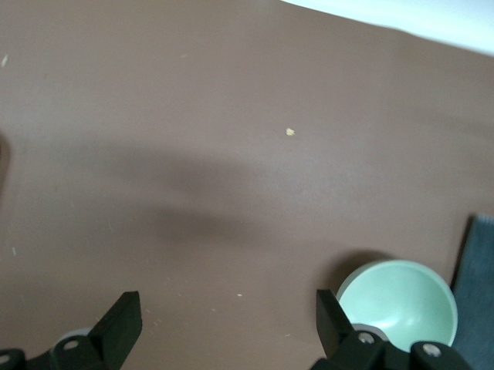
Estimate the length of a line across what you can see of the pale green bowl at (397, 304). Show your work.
Actual size ≈ 13.0 cm
Edges: (350, 274), (456, 330)
Size in the image = √((456 − 350)² + (330 − 274)²) = 120 px
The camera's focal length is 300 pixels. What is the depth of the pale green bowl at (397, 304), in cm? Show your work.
Distance = focal length × actual size ÷ size in the image = 300 × 13.0 ÷ 120 = 32.5 cm
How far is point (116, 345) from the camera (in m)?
0.122
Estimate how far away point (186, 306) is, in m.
0.377
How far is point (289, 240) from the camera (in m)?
0.373
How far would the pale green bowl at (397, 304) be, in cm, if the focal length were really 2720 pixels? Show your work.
Distance = focal length × actual size ÷ size in the image = 2720 × 13.0 ÷ 120 = 294.7 cm
